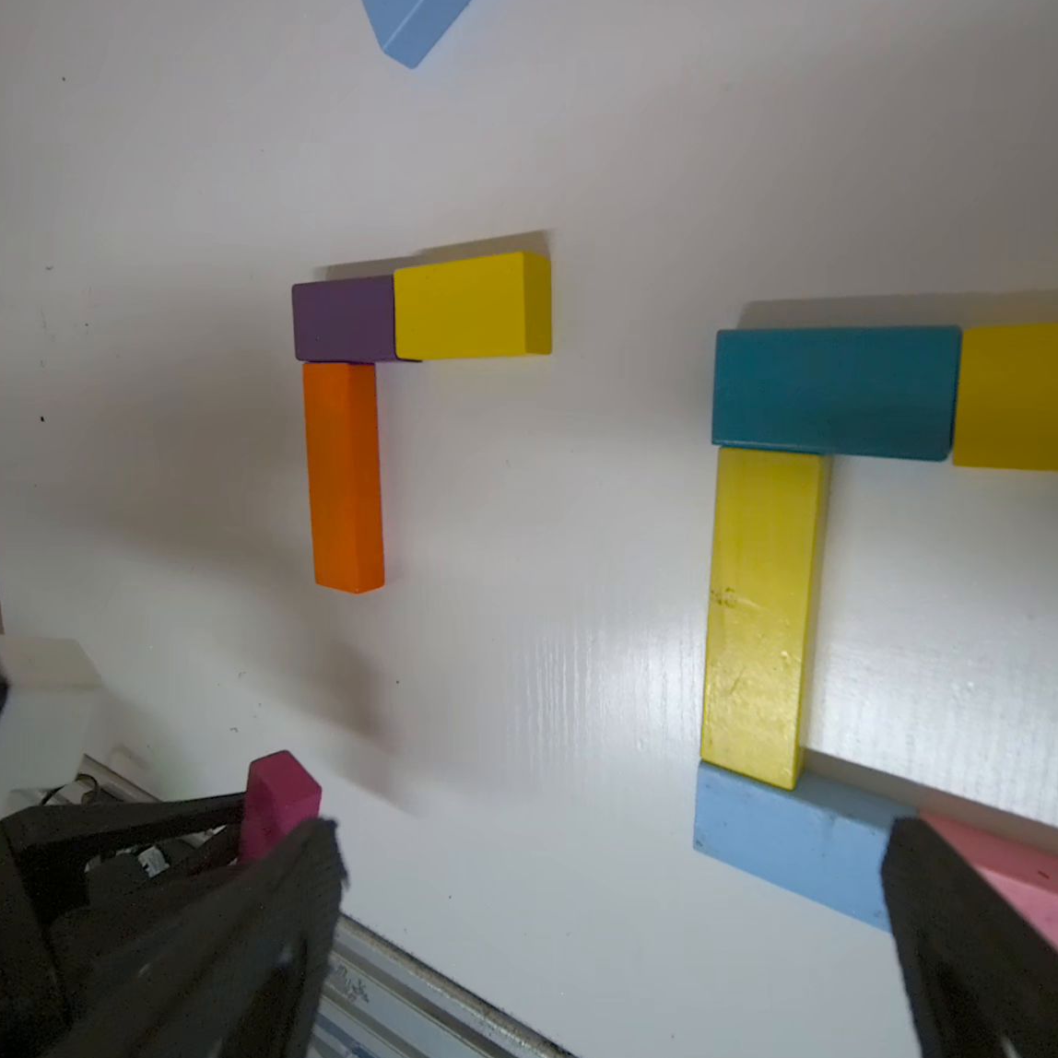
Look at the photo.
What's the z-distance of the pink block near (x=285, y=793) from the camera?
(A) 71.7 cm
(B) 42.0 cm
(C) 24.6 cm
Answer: (C) 24.6 cm
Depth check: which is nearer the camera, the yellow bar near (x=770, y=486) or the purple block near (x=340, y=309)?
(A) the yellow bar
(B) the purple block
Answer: (A) the yellow bar
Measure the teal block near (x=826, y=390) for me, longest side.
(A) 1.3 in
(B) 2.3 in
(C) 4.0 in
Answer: (B) 2.3 in
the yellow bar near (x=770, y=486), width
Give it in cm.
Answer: 2.9 cm
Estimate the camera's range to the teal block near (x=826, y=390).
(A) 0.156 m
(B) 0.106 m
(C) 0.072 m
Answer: (A) 0.156 m
